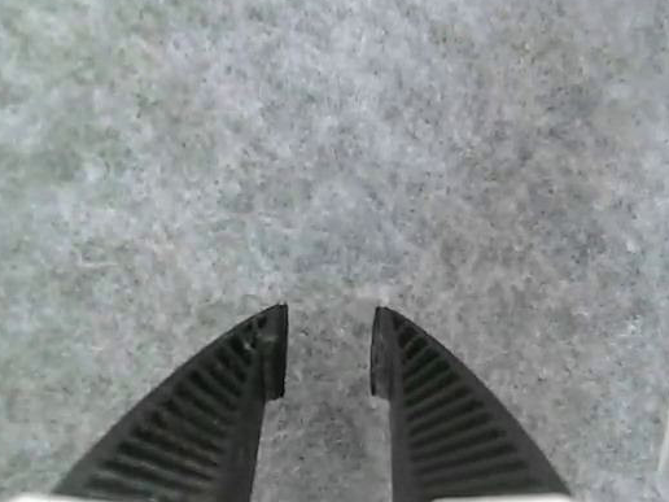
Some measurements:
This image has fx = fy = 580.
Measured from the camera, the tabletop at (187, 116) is 14.7 cm away.
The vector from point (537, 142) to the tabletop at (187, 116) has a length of 9.6 cm.
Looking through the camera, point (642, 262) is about 16.8 cm away.
